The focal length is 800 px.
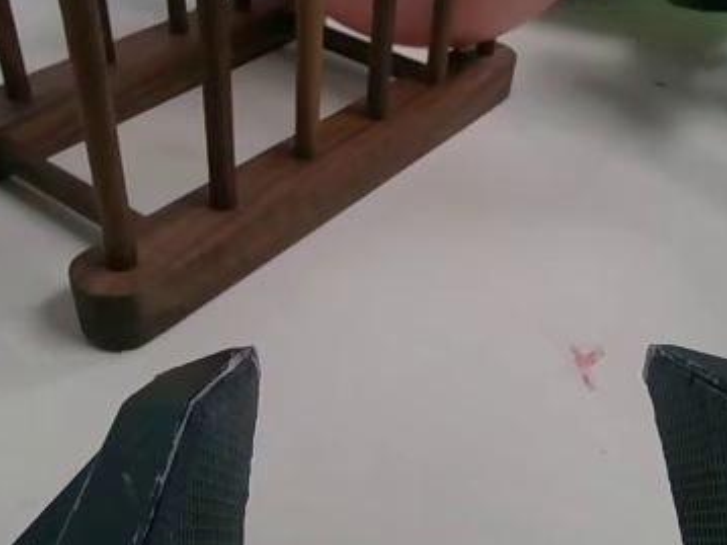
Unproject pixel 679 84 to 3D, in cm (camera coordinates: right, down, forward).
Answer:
(14.5, -8.6, 36.7)

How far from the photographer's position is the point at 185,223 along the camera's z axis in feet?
0.775

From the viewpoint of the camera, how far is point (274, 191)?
253mm

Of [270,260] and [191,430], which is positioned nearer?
[191,430]

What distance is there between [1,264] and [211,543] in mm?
189

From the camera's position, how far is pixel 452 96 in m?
0.313

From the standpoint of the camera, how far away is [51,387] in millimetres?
206

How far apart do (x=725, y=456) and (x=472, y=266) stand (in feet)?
0.583

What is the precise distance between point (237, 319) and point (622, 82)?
22.7 cm

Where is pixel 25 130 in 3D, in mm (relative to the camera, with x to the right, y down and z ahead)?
(-115, -48, 276)

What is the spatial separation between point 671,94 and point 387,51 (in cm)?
15.2

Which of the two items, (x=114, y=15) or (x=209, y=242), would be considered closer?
(x=209, y=242)

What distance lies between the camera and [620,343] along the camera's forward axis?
233mm

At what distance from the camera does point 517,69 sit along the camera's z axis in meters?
0.368

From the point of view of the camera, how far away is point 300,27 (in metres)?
0.238

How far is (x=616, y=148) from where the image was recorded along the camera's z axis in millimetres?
320

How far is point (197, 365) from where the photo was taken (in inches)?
3.74

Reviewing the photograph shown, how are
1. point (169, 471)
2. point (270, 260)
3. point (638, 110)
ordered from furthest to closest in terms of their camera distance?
1. point (638, 110)
2. point (270, 260)
3. point (169, 471)

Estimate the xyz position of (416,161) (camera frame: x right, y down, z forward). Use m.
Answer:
(0.020, -0.042, 0.304)

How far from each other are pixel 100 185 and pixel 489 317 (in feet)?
0.377

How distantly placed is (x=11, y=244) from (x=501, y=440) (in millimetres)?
160

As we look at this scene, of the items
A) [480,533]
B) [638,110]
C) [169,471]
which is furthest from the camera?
[638,110]

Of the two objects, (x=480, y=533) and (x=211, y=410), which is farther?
(x=480, y=533)
